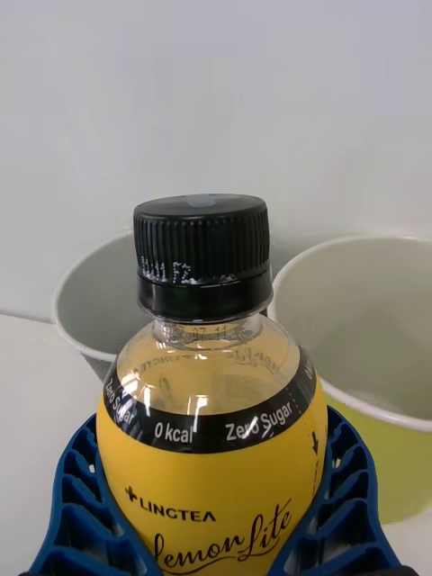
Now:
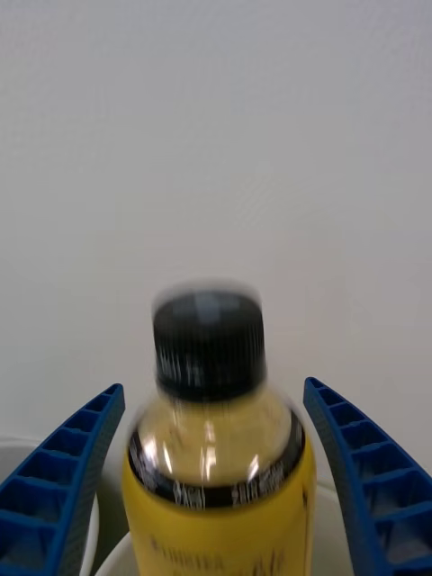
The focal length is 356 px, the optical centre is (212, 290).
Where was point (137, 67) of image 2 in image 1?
out of view
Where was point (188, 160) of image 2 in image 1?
out of view
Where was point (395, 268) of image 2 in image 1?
out of view
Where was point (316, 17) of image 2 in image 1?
out of view
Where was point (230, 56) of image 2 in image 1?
out of view
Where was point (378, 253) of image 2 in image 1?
out of view
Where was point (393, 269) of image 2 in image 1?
out of view
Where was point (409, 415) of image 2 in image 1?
out of view
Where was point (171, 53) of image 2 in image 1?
out of view
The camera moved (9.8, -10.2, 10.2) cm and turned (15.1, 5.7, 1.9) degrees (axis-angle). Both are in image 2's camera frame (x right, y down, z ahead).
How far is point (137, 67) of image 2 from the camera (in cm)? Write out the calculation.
Same point in image 1: out of view, so can't triangulate
Estimated depth ≈ 18.9 cm
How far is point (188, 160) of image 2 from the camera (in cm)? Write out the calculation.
Same point in image 1: out of view, so can't triangulate
Estimated depth ≈ 19.8 cm
